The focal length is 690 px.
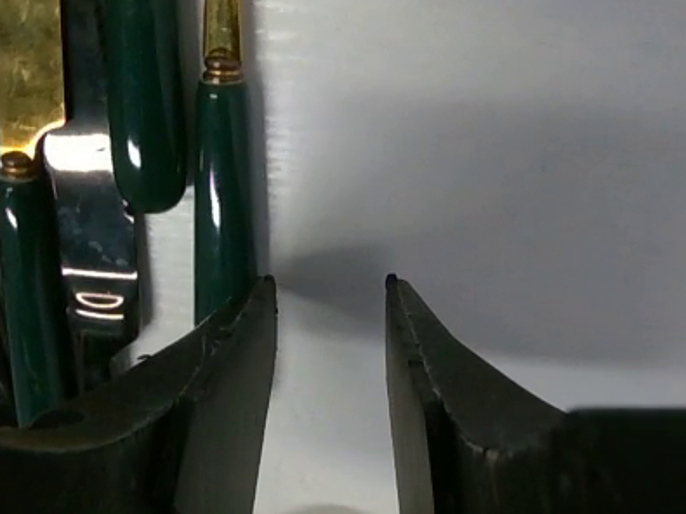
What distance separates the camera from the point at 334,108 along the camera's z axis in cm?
13.6

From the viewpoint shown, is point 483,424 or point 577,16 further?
point 577,16

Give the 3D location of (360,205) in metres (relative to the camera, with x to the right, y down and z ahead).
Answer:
(0.004, -0.011, 0.145)

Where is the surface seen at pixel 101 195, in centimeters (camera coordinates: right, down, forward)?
(-5.2, -1.3, 14.7)

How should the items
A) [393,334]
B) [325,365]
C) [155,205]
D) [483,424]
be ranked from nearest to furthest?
[483,424]
[393,334]
[155,205]
[325,365]

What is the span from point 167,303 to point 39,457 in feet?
0.396

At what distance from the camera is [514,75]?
0.130 m

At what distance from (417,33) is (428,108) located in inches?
0.58

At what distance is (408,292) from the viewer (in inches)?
5.11

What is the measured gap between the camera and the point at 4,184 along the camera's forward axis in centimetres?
14.4

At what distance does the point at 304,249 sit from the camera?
152 millimetres

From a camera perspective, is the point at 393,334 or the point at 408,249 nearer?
the point at 393,334

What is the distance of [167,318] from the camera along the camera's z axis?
164 mm

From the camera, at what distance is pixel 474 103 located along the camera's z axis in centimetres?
13.3

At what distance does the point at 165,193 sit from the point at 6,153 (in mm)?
36

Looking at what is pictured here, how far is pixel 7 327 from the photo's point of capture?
0.162m

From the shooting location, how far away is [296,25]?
0.425 ft

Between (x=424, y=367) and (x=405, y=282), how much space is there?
0.045m

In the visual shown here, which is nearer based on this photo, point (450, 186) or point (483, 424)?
point (483, 424)

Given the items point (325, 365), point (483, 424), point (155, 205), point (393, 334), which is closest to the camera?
point (483, 424)

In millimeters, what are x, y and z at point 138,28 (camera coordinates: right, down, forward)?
(-38, -43, 125)

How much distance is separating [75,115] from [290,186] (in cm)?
4.7

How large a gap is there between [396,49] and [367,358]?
73 mm
